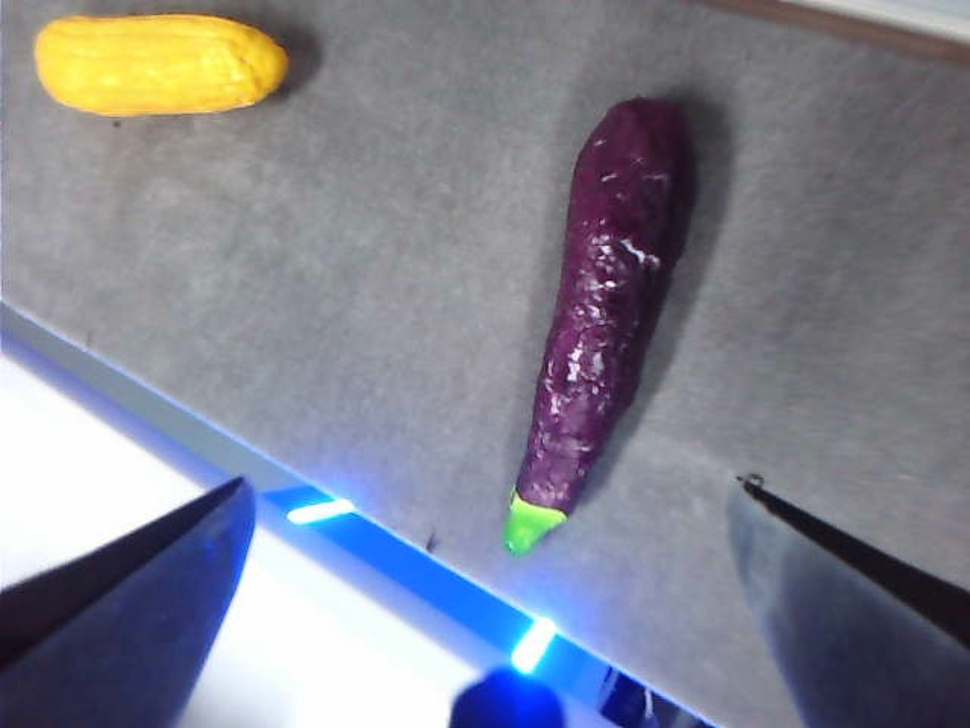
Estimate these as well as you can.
fingertip aim correction toward the eggplant at 631,196: 0.043 m right, 0.043 m up
the eggplant at 631,196 distance along gripper axis: 0.105 m
